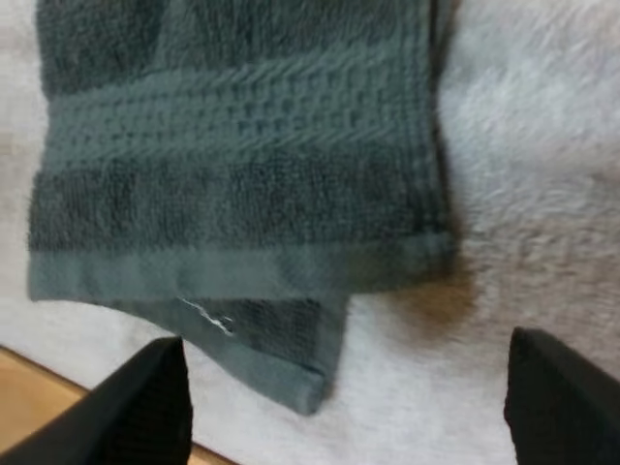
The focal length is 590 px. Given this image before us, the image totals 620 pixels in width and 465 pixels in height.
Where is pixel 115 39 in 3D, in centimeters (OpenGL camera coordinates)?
(-7.2, 7.3, -21.3)

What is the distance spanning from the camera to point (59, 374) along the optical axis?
0.30 m

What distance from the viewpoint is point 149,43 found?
20.8 centimetres

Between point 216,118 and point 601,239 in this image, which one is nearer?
point 601,239

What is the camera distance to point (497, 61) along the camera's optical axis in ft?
0.52

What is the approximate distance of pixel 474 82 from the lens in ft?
0.53

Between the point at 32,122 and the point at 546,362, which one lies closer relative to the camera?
the point at 546,362

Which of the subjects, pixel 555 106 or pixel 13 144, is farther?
pixel 13 144

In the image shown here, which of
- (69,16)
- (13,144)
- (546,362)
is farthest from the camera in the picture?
(13,144)

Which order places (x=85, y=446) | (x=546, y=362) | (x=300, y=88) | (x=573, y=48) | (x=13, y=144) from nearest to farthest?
(x=85, y=446) < (x=546, y=362) < (x=573, y=48) < (x=300, y=88) < (x=13, y=144)

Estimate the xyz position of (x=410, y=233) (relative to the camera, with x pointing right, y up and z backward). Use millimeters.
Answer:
(28, 2, -175)

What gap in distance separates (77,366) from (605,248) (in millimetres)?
245

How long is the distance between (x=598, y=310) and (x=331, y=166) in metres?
0.08

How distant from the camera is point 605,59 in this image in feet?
0.47

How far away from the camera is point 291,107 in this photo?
0.605 feet

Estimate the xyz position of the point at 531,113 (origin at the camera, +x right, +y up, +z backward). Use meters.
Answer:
(0.056, 0.034, -0.156)

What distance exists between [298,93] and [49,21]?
11.5cm

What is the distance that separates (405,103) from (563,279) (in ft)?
0.21

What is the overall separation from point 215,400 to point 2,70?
17.7cm

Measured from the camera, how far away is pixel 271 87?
18.7 cm

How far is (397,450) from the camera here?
201 mm

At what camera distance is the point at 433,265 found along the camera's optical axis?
176mm
